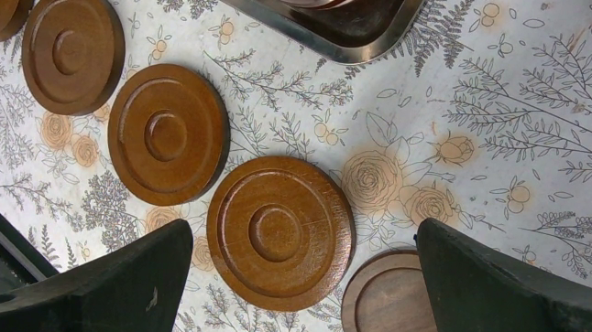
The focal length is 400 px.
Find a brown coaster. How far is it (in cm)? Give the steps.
Position in the image: (281, 232)
Endpoints: (225, 178), (334, 286)
Size in pixels = sqrt((334 - 225)^2 + (286 - 178)^2) = 153 px
Actual size ≈ 10.8 cm
Distance from the camera = focal length * actual size / size in pixels = 400 * 10.8 / 153 = 28.2 cm
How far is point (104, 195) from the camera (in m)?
0.342
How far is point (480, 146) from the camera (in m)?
0.237
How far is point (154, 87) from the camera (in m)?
0.306
